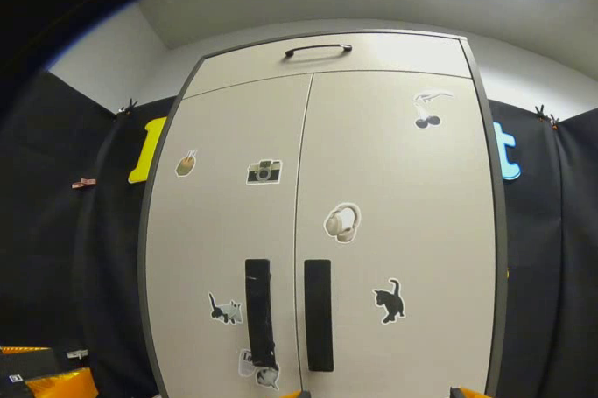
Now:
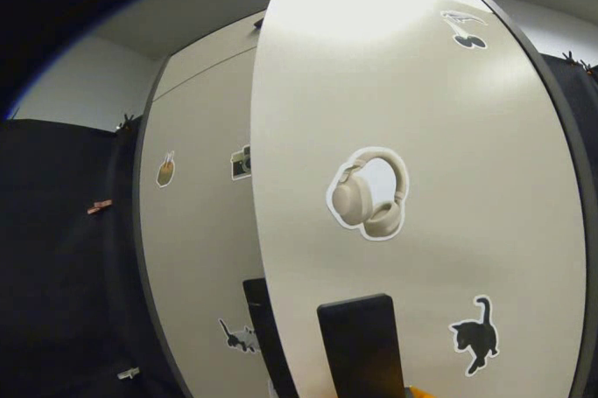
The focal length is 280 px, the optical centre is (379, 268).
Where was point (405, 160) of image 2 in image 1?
[361, 209]
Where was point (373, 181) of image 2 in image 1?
[344, 218]
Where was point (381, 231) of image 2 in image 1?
[344, 239]
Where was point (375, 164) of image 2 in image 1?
[346, 210]
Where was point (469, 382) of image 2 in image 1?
[385, 330]
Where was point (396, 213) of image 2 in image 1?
[352, 232]
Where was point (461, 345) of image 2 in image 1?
[379, 303]
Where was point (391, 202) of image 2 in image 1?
[350, 227]
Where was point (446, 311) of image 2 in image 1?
[370, 279]
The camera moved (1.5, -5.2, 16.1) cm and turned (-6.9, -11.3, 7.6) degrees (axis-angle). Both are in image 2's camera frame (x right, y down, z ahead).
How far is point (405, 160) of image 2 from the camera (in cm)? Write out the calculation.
In image 1: (361, 209)
Lens distortion: too large to triangulate
Estimated depth ≈ 12.9 cm
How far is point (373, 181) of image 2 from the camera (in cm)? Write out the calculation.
In image 1: (344, 218)
Lens distortion: too large to triangulate
Estimated depth ≈ 12.7 cm
